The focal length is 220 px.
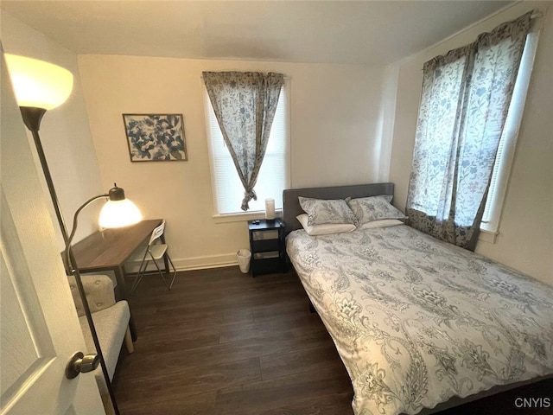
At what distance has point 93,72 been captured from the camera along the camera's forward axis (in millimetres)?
2316

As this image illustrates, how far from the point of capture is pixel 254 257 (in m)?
2.81

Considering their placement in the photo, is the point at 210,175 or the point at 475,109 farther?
the point at 210,175

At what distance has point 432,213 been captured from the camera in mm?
2428

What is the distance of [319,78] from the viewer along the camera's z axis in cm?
275

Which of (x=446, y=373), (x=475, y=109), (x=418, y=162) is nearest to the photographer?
(x=446, y=373)

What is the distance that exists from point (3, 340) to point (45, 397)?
0.20m

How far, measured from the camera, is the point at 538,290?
4.74ft

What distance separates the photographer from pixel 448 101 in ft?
7.06

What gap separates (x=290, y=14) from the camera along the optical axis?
1697mm

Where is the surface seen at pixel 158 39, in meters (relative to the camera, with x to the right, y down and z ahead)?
(-1.06, -1.51, 2.03)

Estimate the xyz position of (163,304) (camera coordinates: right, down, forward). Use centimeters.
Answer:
(-116, 100, 231)

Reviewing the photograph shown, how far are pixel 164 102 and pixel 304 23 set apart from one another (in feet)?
5.43

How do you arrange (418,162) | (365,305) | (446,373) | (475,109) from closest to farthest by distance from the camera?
(446,373), (365,305), (475,109), (418,162)

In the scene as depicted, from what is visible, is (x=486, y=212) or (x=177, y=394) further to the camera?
(x=486, y=212)

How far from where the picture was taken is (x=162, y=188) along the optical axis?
2.71 m

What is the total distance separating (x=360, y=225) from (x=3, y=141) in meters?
2.73

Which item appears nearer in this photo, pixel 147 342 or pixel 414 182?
pixel 147 342

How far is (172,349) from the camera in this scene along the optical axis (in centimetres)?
179

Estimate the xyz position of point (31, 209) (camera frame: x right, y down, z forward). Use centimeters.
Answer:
(-61, 1, 56)

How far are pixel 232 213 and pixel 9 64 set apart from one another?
241cm

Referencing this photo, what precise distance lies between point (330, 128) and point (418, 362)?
256 cm

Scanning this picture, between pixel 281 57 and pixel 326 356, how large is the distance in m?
2.93
